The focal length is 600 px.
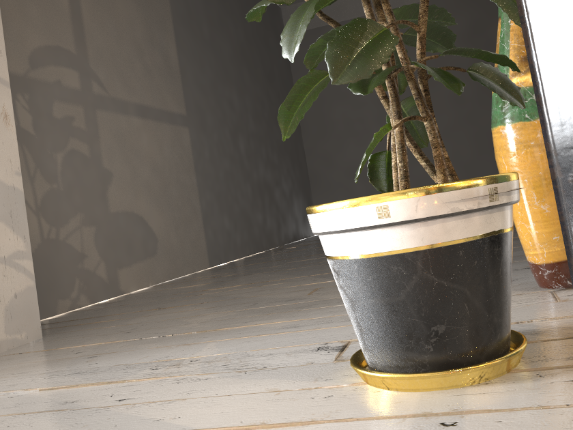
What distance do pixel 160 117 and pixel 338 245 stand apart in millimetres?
3492

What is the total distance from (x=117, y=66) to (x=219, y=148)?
4.88 feet

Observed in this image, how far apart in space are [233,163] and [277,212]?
1.10 metres

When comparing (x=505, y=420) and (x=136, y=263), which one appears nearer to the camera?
(x=505, y=420)

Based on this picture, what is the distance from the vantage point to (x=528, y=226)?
1468 mm

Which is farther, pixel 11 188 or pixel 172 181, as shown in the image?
pixel 172 181

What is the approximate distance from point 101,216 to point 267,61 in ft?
12.8

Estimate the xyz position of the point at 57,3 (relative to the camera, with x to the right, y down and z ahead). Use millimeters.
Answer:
(-1263, -1164, 3296)

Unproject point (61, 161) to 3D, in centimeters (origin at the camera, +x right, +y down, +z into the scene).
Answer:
(-116, -28, 316)

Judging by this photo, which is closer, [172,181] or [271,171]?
[172,181]

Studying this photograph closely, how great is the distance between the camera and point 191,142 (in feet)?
15.2

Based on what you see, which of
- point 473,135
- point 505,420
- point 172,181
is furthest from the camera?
point 473,135

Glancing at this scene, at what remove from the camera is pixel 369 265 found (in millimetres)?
908

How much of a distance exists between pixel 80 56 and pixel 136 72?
1.95ft

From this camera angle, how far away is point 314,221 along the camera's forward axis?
3.20 feet

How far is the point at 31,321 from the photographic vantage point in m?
2.20

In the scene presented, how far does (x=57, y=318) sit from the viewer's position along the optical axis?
2847 mm

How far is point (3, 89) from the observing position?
86.9 inches

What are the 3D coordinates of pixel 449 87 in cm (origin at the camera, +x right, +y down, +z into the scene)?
(24, -19, 88)

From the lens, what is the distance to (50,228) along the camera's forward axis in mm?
3014

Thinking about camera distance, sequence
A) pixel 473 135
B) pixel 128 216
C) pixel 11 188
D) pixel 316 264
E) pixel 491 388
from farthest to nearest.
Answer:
pixel 473 135 → pixel 128 216 → pixel 316 264 → pixel 11 188 → pixel 491 388

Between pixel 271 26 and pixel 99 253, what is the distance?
4.65 meters

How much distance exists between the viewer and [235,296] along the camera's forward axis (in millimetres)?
2503
